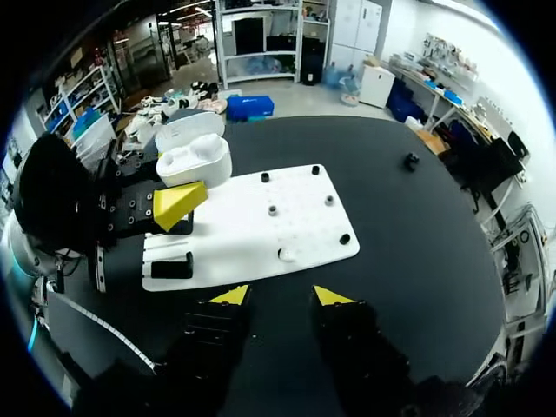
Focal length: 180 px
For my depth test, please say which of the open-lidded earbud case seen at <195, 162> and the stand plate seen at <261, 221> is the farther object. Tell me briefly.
Probably the stand plate.
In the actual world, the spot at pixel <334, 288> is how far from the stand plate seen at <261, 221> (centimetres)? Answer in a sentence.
I get 12.6 cm.
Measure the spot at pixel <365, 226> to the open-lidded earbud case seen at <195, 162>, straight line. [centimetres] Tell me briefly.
Estimated: 23.1 cm.
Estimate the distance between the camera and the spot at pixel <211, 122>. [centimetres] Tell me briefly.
Looks like 10.2 cm.
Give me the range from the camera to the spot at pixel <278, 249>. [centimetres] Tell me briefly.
21.9 cm or so.
